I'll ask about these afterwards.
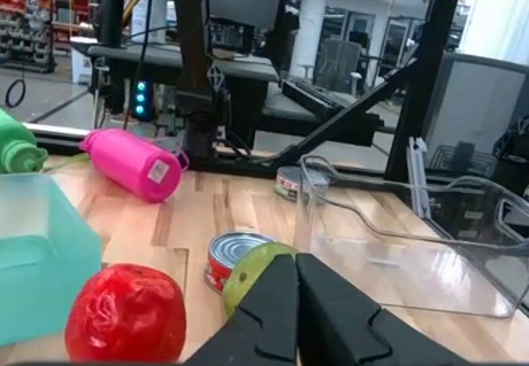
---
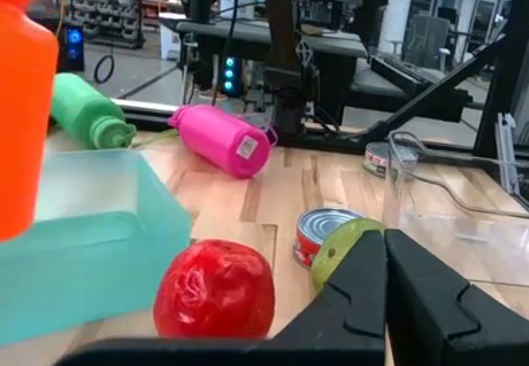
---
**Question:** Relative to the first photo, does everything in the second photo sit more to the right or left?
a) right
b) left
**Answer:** a) right

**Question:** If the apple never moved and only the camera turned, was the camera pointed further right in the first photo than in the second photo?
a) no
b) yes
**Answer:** b) yes

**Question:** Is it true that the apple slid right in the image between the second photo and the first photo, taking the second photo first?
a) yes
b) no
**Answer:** b) no

